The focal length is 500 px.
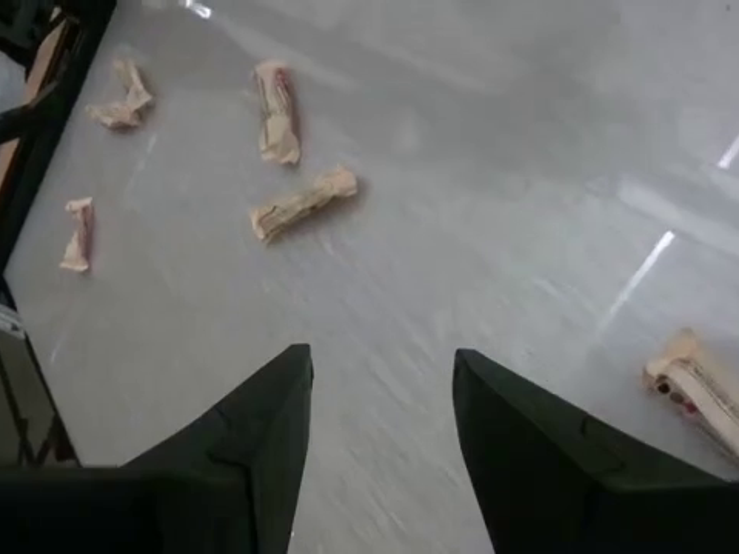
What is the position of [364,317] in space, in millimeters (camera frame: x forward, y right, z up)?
(291, -4, -24)

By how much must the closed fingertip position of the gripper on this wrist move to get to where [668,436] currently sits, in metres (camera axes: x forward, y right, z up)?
(0.092, 0.113, -0.043)

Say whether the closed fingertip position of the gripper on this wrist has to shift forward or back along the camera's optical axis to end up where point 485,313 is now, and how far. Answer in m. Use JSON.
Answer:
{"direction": "forward", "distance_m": 0.141}

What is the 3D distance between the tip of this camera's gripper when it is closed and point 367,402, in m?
0.178

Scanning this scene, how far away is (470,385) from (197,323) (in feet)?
1.043

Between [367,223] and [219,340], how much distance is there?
145mm

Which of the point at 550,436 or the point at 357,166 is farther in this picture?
the point at 357,166

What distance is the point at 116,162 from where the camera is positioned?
485 mm

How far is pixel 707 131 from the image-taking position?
21.1 cm

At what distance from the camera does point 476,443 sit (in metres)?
0.093

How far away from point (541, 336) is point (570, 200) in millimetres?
64

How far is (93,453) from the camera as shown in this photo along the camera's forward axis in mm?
429

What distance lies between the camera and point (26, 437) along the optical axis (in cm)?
50.6

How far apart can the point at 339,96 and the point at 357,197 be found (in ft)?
0.245

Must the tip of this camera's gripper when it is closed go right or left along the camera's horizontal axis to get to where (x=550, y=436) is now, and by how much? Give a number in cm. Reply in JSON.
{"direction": "right", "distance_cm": 2.1}

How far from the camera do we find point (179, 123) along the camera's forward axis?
430 mm

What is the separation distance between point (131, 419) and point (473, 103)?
356 millimetres

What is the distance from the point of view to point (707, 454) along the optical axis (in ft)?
0.637

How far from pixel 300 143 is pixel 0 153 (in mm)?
566

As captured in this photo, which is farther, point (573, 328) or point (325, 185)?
point (325, 185)

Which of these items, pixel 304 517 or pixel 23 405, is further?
pixel 23 405

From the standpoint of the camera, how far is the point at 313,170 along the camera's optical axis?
1.089ft

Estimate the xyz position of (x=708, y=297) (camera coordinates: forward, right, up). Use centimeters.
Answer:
(20.2, 13.2, -0.8)

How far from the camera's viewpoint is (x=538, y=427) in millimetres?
72

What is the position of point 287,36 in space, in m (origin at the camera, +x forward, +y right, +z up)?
(0.368, -0.062, 0.179)

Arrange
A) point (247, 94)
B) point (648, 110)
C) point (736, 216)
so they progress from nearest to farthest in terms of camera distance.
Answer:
point (736, 216), point (648, 110), point (247, 94)

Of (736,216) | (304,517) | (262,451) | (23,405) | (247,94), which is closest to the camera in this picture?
(262,451)
